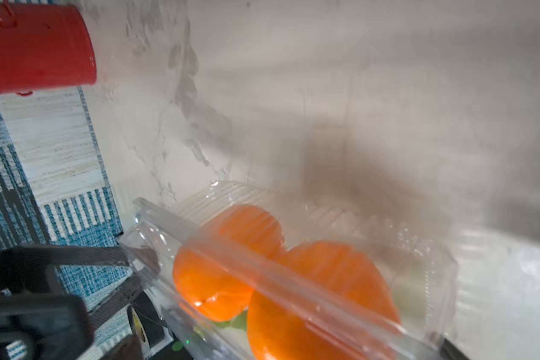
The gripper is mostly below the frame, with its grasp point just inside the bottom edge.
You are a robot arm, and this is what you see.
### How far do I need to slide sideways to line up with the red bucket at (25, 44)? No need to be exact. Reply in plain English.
The horizontal offset in the image from the tool tip to the red bucket at (25, 44) is 11 in left.

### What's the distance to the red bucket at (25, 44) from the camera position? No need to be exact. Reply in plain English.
The distance between the lens and the red bucket at (25, 44) is 13 in.

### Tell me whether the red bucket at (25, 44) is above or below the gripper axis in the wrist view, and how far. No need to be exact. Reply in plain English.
According to the wrist camera, the red bucket at (25, 44) sits relative to the claw's center line at 3 in up.

